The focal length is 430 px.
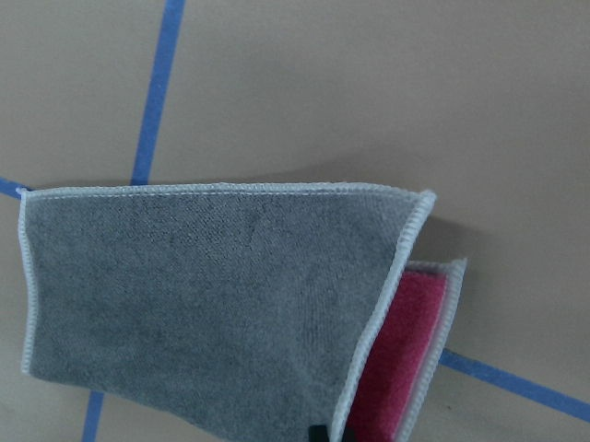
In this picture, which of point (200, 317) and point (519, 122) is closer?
point (519, 122)

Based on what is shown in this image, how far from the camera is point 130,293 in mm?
237

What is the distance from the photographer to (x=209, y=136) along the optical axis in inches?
8.80

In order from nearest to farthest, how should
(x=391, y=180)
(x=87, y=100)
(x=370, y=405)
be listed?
(x=370, y=405), (x=391, y=180), (x=87, y=100)

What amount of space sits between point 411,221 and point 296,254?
5.7 cm

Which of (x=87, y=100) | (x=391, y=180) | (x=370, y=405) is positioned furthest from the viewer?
(x=87, y=100)

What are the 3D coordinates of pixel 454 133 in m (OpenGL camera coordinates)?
(0.075, 0.040, -0.200)

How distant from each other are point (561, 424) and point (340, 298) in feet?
0.474

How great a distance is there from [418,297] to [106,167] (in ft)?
0.599

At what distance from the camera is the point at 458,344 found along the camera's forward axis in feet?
0.735

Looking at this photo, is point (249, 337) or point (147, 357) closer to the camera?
point (249, 337)

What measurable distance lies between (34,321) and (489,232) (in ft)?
0.856

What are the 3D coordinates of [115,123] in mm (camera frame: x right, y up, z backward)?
(-98, 53, -233)

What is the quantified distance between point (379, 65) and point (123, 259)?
167 mm

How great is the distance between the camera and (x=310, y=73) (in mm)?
206

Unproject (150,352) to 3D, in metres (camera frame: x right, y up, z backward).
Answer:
(-0.082, -0.076, -0.242)

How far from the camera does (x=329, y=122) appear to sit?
210mm

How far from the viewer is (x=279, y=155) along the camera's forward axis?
0.219 metres

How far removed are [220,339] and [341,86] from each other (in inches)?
5.71

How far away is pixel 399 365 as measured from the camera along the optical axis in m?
0.192

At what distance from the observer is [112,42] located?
8.74 inches

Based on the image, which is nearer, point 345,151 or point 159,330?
point 345,151

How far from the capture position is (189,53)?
8.49 inches
